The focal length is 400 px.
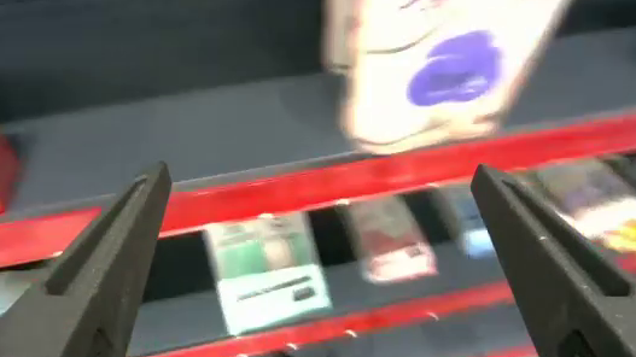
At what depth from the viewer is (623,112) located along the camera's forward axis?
39.7 cm

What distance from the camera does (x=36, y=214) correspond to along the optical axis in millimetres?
320

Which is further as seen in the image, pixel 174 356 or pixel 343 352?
pixel 343 352

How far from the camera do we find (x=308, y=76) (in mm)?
445

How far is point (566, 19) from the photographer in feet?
1.662

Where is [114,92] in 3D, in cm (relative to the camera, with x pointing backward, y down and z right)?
(-42.3, -9.5, -22.4)

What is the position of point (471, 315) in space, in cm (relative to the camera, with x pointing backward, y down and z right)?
(-104.5, 36.0, 40.1)

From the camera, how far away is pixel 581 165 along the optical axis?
806 mm

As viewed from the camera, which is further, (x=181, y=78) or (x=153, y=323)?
(x=153, y=323)

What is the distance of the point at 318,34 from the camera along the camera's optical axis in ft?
1.612

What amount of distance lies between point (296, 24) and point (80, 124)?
0.920 feet

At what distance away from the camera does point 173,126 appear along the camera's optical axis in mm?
389

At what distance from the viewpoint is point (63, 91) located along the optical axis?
1.393 feet

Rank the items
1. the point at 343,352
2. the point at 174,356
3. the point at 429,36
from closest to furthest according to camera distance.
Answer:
the point at 429,36 → the point at 174,356 → the point at 343,352

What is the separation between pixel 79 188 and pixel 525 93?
1.426 feet

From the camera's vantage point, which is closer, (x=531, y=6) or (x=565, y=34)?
(x=531, y=6)

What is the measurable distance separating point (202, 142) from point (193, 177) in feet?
0.147

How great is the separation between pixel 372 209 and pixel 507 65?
17.91 inches

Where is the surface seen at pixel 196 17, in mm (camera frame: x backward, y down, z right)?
(-509, -209, -158)

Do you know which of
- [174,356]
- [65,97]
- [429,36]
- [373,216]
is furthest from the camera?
[373,216]

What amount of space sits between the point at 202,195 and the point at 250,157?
58 mm

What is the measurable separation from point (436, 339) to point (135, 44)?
3.050ft

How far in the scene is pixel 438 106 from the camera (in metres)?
0.332
